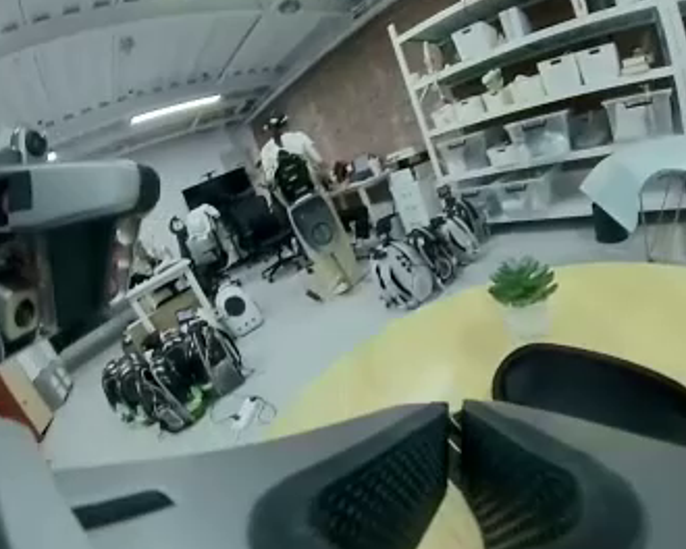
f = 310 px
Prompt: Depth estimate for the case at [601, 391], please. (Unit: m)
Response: 0.169 metres.

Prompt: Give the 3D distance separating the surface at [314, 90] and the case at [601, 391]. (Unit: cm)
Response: 489.2 centimetres.

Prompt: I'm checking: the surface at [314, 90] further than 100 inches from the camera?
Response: Yes.

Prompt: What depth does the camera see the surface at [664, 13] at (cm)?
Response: 72.8 centimetres.

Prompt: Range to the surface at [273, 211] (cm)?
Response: 449.3 centimetres.

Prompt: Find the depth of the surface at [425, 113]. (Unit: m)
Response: 2.562 metres.

